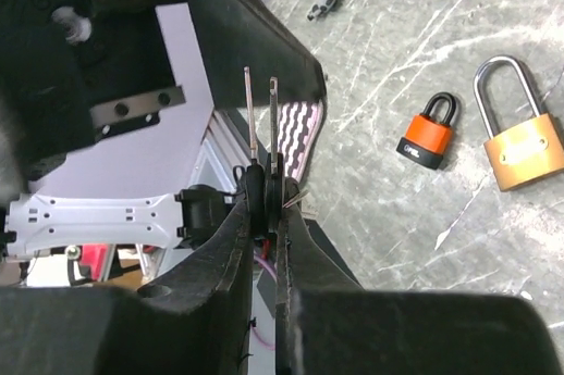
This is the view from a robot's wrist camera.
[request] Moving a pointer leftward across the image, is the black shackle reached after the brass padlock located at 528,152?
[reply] Yes.
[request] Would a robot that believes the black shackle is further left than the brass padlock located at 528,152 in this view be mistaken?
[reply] No.
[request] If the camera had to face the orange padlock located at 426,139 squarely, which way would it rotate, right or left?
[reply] Right.
